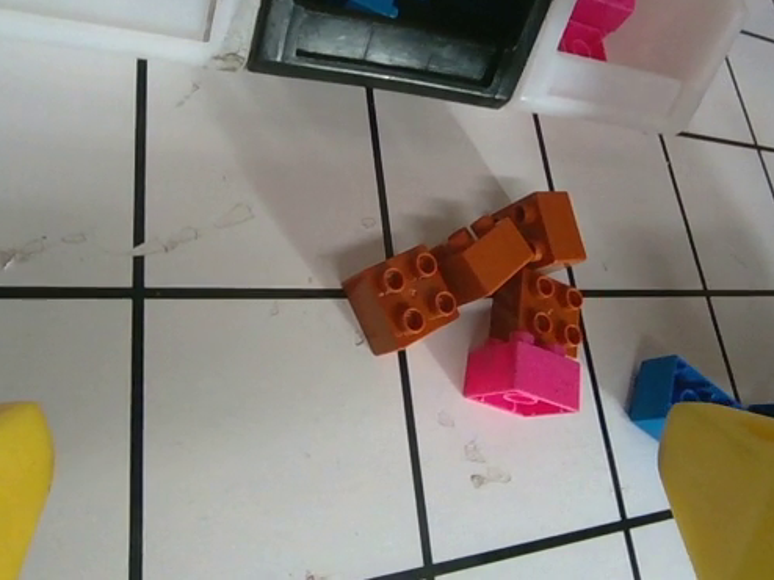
Which way does the blue lego at pixel (666, 380) slide in the picture if it's pulled toward the magenta-pink lego at pixel (516, 377), left or right?
[A] right
[B] left
[B] left
In image terms, which way, right or left, should the gripper shift to go from the orange-brown brick at pixel (401, 301) over to the pink lego at pixel (583, 39)?
[A] right
[B] left
[A] right
If the magenta-pink lego at pixel (516, 377) were shoved to the right across the picture, would it head toward the middle or the edge?
[A] the middle
[B] the edge
[B] the edge
Which of the magenta-pink lego at pixel (516, 377) or the pink lego at pixel (583, 39) survives longer if the picture is cropped downward from its top?
[A] the magenta-pink lego
[B] the pink lego
[A] the magenta-pink lego
Quick one: tapping the orange-brown brick at pixel (401, 301) to move it farther from the pink lego at pixel (583, 39). left or right side, as seen in the image?
[A] left
[B] right
[B] right
Using screen coordinates where y increases downward, is the dy needed to move a cursor from the pink lego at pixel (583, 39) to the magenta-pink lego at pixel (516, 377) positive or negative?
[A] positive
[B] negative
[A] positive
